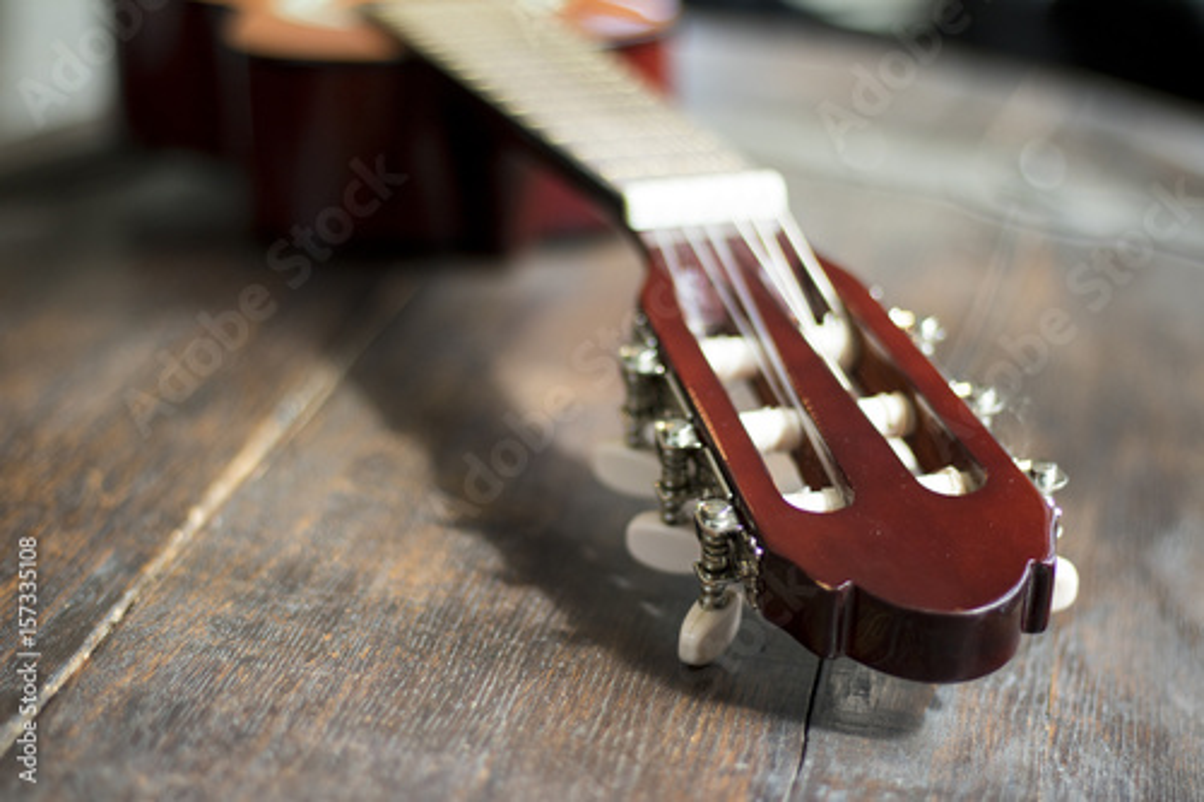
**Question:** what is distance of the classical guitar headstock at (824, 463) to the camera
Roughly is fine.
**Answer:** Roughly 0.48 meters.

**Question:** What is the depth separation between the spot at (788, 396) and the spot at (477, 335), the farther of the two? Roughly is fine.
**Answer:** Roughly 0.17 meters.

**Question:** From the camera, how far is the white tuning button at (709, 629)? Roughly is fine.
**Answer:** Roughly 0.48 meters.

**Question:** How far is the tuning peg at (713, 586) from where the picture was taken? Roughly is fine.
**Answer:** Roughly 0.47 meters.

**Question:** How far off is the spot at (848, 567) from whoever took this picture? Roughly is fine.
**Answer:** Roughly 0.44 meters.

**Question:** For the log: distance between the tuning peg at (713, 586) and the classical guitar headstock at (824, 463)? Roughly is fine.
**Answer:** Roughly 0.04 meters.

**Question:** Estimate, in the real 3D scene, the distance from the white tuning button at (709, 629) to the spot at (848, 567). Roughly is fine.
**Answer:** Roughly 0.05 meters.

